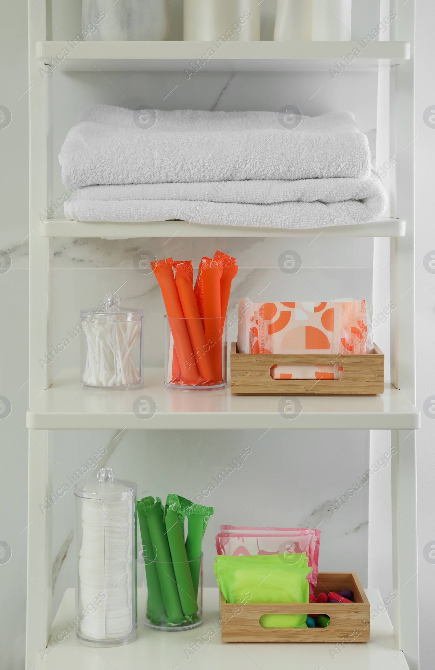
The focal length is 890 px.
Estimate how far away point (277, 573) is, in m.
1.01
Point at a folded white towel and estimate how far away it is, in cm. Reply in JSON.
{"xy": [236, 203], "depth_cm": 96.5}
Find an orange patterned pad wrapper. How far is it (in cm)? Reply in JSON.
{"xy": [303, 327], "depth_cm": 99.7}
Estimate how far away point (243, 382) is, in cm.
99.7
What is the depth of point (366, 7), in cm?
110.2
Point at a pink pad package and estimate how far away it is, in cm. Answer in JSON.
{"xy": [271, 543], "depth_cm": 104.8}
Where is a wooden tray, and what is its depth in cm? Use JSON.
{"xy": [265, 385], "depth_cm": 99.6}
